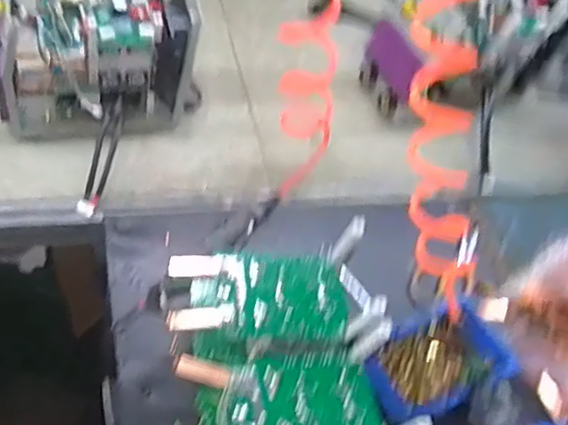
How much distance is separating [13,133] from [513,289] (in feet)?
2.62

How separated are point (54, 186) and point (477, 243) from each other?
68.4cm

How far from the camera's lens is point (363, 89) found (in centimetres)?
114.1

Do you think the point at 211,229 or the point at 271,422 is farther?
the point at 211,229

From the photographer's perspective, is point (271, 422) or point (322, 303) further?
point (322, 303)

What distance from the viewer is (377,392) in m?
0.81

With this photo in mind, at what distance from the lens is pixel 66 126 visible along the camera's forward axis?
0.91 metres

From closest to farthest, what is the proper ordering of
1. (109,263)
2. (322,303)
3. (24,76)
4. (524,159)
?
(322,303) < (109,263) < (24,76) < (524,159)

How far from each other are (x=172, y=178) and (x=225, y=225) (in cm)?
14.1

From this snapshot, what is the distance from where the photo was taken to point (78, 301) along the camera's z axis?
1312 millimetres

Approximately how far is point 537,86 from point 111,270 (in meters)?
0.85

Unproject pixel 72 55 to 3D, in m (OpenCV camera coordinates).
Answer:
(-0.332, -0.249, 0.852)

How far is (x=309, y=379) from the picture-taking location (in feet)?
2.23

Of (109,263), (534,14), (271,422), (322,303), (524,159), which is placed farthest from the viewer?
(524,159)

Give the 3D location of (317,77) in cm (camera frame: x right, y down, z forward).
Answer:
(4.1, -19.2, 83.5)

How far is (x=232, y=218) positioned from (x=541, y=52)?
25.93 inches

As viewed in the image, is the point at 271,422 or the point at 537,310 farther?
the point at 537,310

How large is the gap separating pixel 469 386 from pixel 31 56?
83.0 cm

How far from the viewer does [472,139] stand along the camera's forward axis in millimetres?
1102

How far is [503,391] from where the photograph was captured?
769 mm

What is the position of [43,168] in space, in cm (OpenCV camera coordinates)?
(-39.9, -7.3, 89.7)

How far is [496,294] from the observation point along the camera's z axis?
914 mm

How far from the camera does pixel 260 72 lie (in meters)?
1.11
